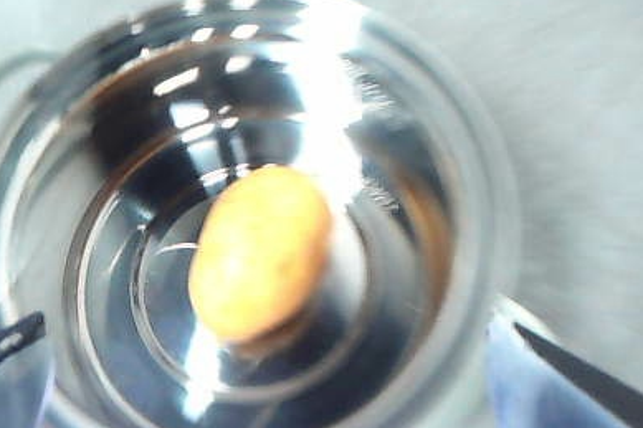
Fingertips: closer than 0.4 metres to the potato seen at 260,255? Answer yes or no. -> Yes
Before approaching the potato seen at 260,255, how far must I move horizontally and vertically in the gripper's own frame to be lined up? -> Left: 0.004 metres and down: 0.077 metres
